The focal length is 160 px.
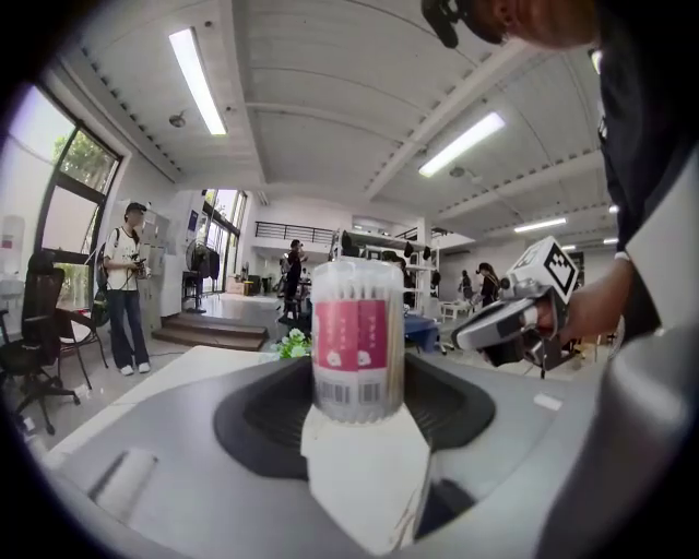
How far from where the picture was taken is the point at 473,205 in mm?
2681

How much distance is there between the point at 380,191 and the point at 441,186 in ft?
3.824

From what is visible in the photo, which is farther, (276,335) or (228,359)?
(276,335)

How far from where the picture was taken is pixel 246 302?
4137 millimetres

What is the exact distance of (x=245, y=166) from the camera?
2.216 metres

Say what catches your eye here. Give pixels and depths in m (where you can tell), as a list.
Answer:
- lid (357, 271)
- container (357, 342): 0.075 m

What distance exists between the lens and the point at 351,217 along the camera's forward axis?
780.3 centimetres

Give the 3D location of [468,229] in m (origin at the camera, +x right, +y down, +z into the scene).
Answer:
(3.345, -1.391, 4.062)

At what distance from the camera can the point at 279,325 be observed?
8.723ft

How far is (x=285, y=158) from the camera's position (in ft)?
6.985

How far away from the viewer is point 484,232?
419.6 cm

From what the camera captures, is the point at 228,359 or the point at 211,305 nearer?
the point at 228,359

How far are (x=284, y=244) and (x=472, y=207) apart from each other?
23.198 ft

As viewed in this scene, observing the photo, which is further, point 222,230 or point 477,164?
point 222,230

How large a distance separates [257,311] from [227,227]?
3.787m

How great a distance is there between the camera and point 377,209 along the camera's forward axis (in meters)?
3.281

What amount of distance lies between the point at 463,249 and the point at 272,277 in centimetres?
842.2

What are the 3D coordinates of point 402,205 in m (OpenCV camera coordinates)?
(1.096, -1.570, 3.313)
